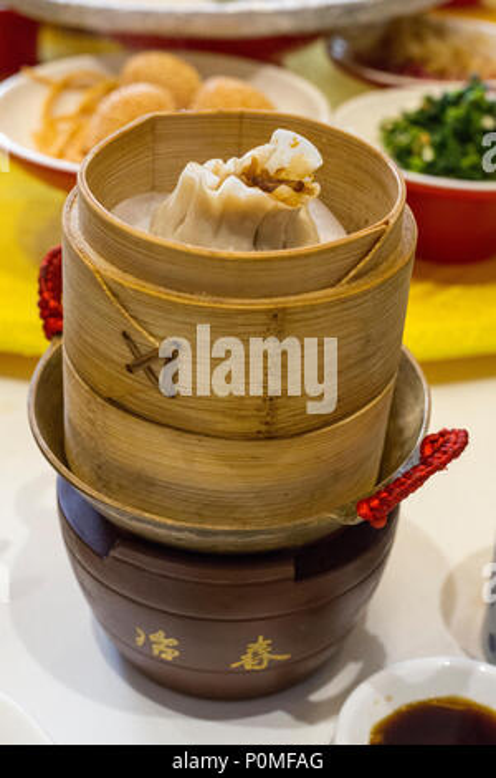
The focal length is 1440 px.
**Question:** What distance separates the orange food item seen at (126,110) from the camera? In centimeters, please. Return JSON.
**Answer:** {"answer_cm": 77.3}

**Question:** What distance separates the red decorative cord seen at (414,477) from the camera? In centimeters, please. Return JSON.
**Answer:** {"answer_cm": 49.4}

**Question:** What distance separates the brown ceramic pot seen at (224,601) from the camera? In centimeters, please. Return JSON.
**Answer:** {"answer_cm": 51.0}

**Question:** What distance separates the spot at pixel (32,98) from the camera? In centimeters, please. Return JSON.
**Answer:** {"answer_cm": 86.4}

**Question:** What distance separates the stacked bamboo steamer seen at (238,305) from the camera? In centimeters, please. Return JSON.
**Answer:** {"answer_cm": 45.1}

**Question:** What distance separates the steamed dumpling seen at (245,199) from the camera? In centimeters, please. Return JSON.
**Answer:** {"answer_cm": 47.9}

